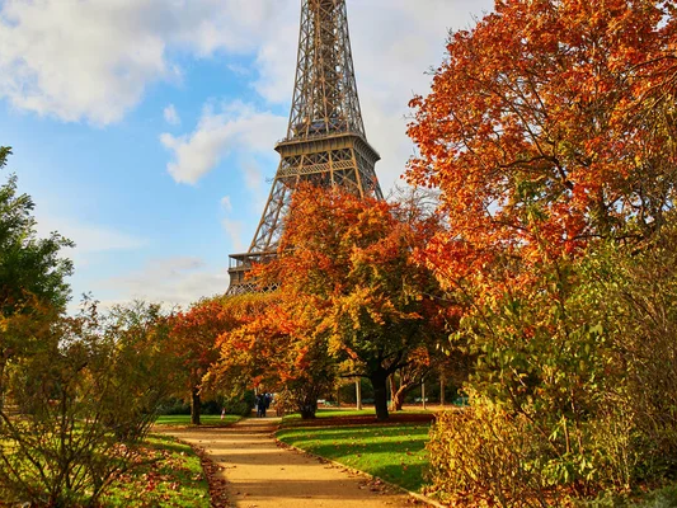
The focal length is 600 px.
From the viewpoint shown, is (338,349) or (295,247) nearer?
(338,349)

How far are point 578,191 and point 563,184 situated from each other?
108 centimetres

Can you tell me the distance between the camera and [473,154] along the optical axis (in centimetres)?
1175

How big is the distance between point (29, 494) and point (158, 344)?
211 centimetres

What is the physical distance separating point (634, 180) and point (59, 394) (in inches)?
313

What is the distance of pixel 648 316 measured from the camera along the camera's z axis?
20.1ft

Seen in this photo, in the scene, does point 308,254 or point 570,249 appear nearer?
point 570,249

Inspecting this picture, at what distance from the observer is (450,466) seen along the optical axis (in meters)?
7.21

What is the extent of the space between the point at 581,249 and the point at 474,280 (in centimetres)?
190

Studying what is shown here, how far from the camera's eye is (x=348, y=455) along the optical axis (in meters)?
13.0

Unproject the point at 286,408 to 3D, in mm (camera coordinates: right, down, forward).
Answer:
(-2687, 7970, 31013)

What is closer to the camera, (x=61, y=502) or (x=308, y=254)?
(x=61, y=502)

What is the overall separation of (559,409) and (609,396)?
5.42 feet

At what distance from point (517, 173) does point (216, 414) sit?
31.7 m

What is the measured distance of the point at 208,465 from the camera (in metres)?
13.3

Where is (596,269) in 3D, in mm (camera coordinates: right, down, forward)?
(3410, 210, 7945)

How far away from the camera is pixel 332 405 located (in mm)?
53093

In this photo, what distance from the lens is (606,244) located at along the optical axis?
852 centimetres

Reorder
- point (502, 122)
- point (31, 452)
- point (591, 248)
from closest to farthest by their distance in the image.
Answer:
1. point (31, 452)
2. point (591, 248)
3. point (502, 122)

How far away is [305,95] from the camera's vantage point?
2341 inches

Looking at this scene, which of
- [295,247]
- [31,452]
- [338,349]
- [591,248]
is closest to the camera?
[31,452]

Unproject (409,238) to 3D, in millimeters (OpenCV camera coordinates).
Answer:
(2288, -510, 19315)

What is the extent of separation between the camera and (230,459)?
1464cm
